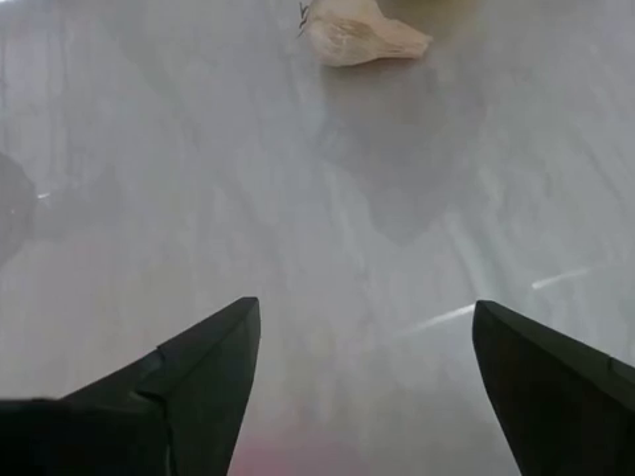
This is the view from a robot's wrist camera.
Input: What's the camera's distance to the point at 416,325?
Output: 175 mm
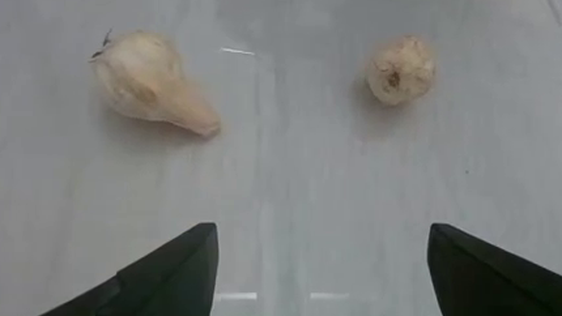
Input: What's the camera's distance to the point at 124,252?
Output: 191 mm
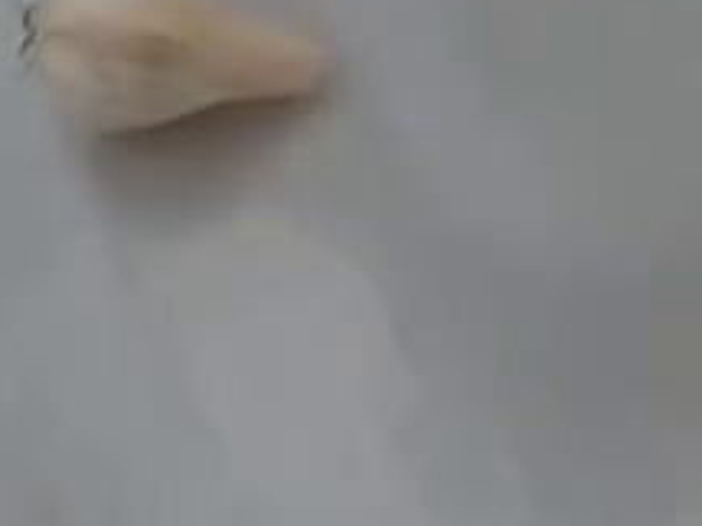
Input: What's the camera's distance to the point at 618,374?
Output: 206 mm
